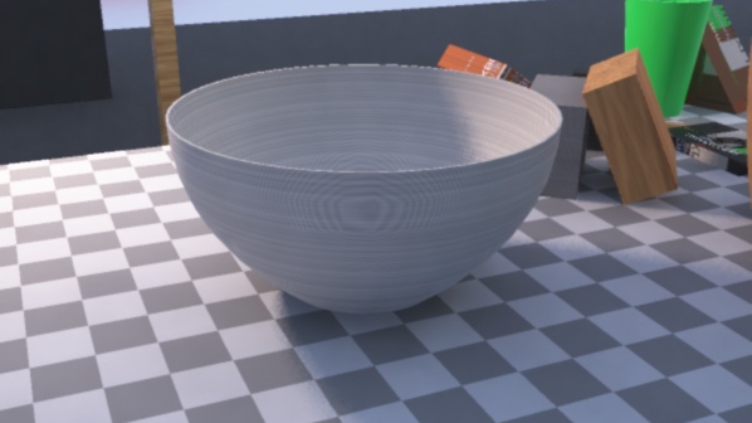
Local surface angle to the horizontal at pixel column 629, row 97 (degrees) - 90°
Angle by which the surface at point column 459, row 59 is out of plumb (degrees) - 34°
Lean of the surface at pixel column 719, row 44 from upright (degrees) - 37°
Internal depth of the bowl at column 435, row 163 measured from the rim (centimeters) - 8.7 cm
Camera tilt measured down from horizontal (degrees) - 22°
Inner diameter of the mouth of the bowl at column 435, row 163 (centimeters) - 18.5 cm
